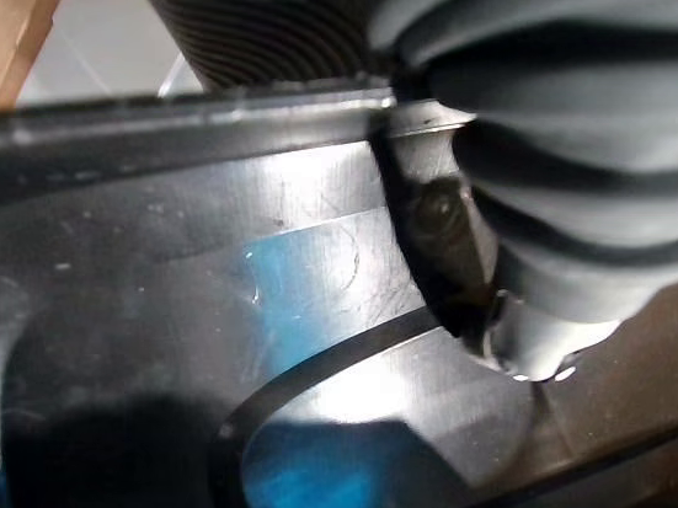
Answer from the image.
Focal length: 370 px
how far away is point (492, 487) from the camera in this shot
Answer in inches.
4.4 inches
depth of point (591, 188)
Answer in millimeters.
47 millimeters
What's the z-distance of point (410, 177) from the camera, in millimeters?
81 millimeters
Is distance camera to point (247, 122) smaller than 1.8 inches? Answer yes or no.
No
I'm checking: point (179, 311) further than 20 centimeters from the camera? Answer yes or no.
No
